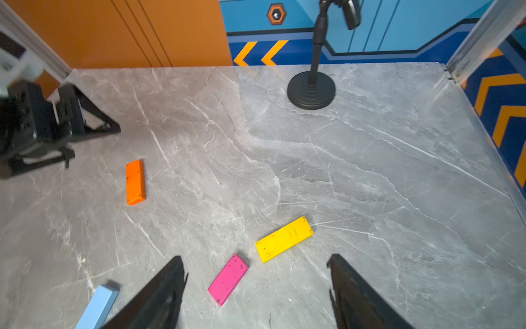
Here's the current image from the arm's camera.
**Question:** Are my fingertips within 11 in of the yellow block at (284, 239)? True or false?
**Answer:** true

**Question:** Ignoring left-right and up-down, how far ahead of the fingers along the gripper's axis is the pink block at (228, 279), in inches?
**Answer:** Approximately 4.3 in.

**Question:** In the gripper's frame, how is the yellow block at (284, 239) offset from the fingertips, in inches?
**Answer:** It's 1.6 in right, 5.7 in down and 5.8 in forward.

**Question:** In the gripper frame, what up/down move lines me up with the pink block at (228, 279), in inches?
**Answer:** For the arm to point straight at the pink block at (228, 279), its up/down shift in the gripper's frame is 7.2 in down.

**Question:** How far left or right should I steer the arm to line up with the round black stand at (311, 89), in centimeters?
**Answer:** Should be 12.3 cm right.

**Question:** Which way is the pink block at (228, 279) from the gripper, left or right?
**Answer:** Left!

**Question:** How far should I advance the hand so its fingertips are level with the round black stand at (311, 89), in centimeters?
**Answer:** Still 40.0 cm.

